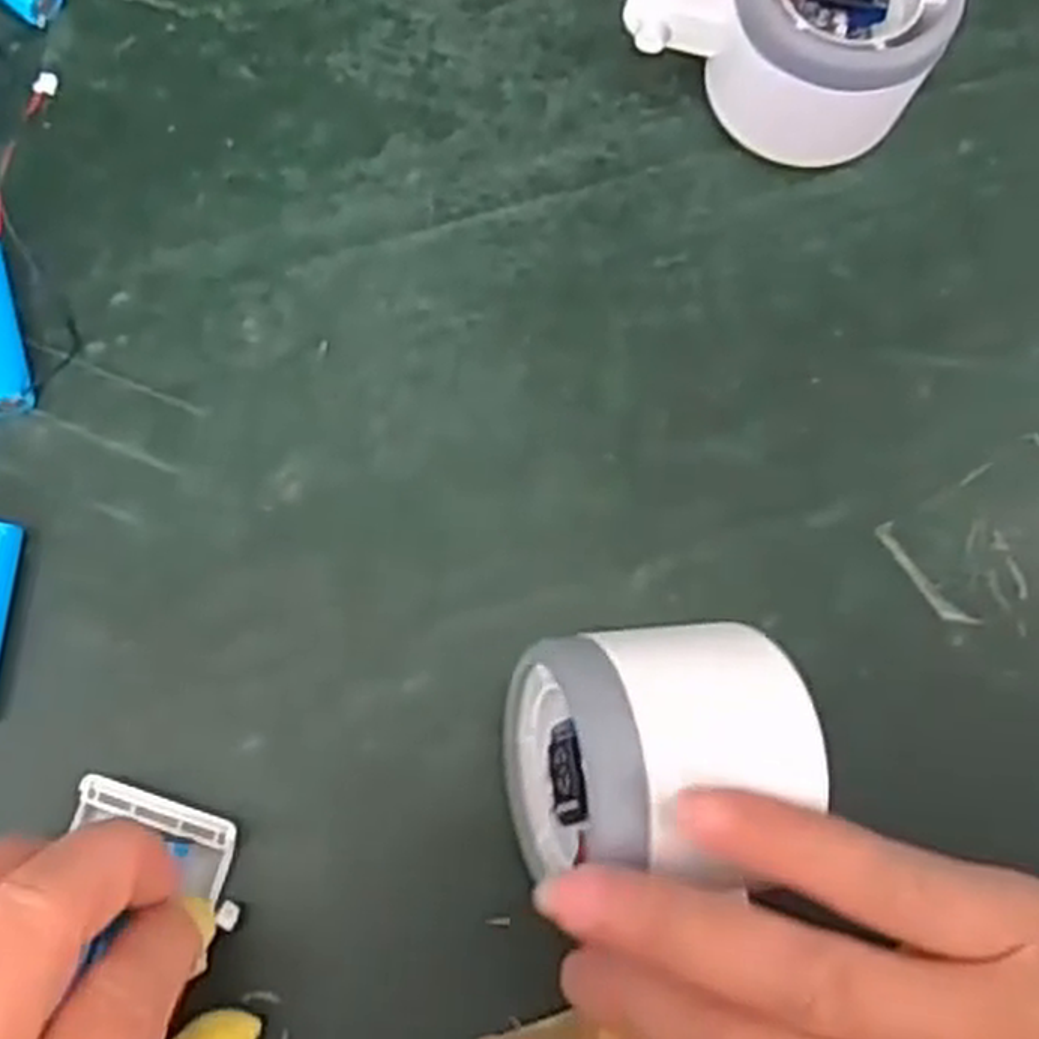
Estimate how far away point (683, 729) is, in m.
0.23
